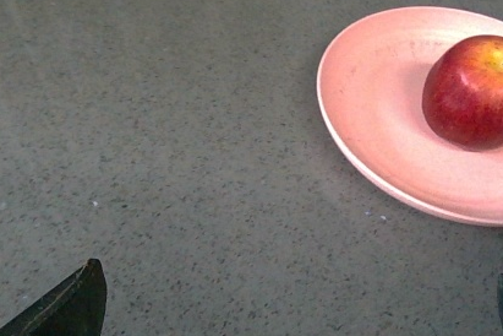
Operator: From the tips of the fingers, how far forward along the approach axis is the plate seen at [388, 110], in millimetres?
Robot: Counting only the direction the gripper points, the plate seen at [388, 110] is ahead of the jaw tips by 283 millimetres.
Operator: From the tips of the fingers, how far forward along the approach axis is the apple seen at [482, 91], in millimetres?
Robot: Counting only the direction the gripper points, the apple seen at [482, 91] is ahead of the jaw tips by 230 millimetres.
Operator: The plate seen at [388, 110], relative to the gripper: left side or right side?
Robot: Relative to the gripper, the plate seen at [388, 110] is on the right.
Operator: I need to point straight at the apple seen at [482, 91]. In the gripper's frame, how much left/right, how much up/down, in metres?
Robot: To line the gripper up with the apple seen at [482, 91] in its own frame, it should move 0.144 metres to the right and 0.042 metres down.
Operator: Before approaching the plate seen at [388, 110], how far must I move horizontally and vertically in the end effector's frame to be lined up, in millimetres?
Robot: In the gripper's frame, pointing the fingers straight at the plate seen at [388, 110] calls for a shift of 99 millimetres to the right and 78 millimetres down.
